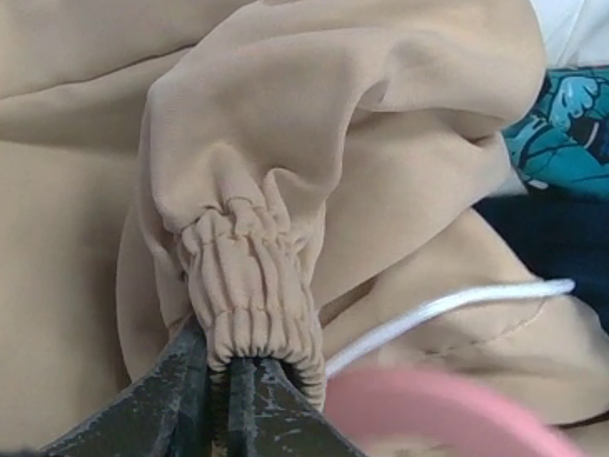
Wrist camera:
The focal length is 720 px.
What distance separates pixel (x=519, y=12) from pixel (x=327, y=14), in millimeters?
51 mm
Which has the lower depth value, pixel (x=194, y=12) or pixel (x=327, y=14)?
pixel (x=327, y=14)
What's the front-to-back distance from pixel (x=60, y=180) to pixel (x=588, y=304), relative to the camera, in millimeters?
38 mm
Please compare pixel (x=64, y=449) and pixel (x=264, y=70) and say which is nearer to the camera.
pixel (x=64, y=449)
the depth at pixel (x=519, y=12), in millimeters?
176 mm
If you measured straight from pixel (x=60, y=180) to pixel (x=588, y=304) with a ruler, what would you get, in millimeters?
175 mm
